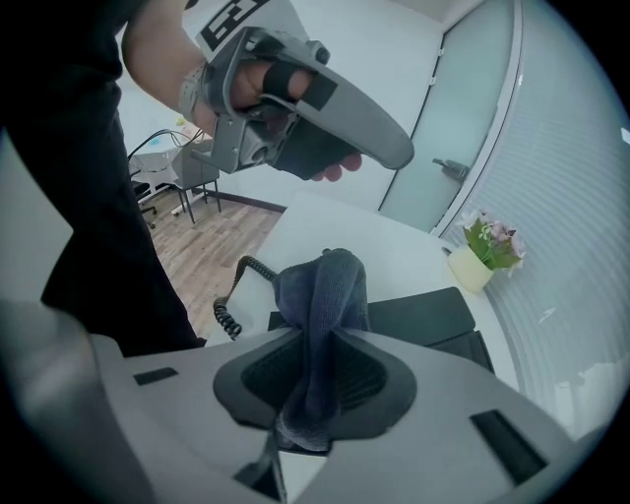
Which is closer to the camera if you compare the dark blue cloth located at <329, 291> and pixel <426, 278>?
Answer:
The dark blue cloth located at <329, 291>
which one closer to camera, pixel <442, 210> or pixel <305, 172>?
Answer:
Pixel <305, 172>
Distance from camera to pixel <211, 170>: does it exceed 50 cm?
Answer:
Yes
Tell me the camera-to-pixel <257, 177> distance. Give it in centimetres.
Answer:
146.2 cm
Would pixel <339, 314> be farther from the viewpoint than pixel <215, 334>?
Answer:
No
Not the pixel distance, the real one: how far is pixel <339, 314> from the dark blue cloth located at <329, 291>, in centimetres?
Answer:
1.8 cm
